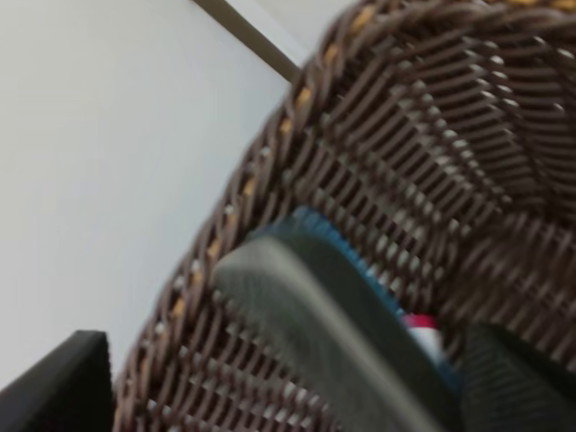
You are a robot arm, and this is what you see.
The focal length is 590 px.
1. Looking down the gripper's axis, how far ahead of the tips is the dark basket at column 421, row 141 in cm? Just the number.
10.0
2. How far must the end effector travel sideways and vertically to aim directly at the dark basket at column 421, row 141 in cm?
right 5.1, then up 1.4
